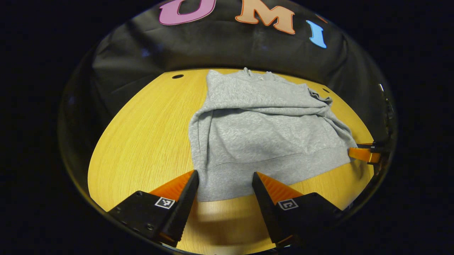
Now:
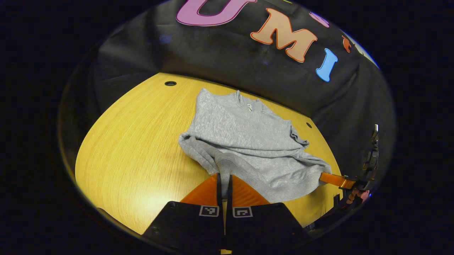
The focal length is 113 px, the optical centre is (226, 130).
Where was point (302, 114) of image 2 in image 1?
[315, 82]
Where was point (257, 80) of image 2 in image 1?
[260, 56]
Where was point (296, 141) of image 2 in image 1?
[319, 99]
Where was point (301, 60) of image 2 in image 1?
[292, 32]
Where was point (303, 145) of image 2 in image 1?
[327, 103]
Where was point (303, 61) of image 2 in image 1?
[294, 32]
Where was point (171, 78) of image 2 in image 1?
[178, 73]
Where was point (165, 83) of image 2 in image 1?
[172, 77]
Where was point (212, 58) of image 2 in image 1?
[210, 46]
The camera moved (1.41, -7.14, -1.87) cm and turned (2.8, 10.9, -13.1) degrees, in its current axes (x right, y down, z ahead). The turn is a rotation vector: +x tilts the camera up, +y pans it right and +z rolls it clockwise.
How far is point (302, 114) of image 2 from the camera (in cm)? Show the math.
Same point in image 1: (315, 82)
Lens distortion: too large to triangulate
Depth by eye ≈ 64.9 cm
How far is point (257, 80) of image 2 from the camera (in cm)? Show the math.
Same point in image 1: (260, 56)
Lens distortion: too large to triangulate
Depth by eye ≈ 49.2 cm
